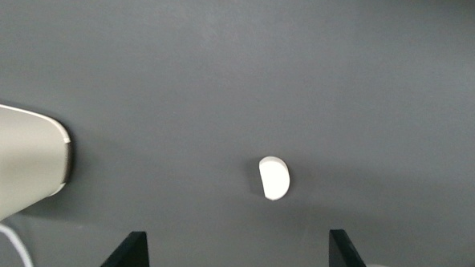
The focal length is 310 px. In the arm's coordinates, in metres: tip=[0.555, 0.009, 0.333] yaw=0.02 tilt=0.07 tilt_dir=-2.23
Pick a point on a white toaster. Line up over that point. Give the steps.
White toaster: pixel (28, 158)
Spot straight below the gripper: (261, 143)
Error right in the picture ≈ -0.308 m
Error up in the picture ≈ 0.000 m
Picture right, in the arm's axes = (cos(yaw), sin(yaw)) = (cos(0.02), sin(0.02)) = (1.000, 0.020)
Picture up, in the arm's axes = (-sin(yaw), cos(yaw)) = (-0.020, 1.000)
Move = error right · picture right + error up · picture up = -0.308 · (1.000, 0.020) + 0.000 · (-0.020, 1.000) = (-0.308, -0.006) m
Target = tip + move = (0.555, 0.009) + (-0.308, -0.006) = (0.247, 0.003) m
Length of the move = √((-0.308)² + (-0.006)²) = 0.308 m
Already lined up (within 0.02 m)? 0.308 ≥ 0.02, so no
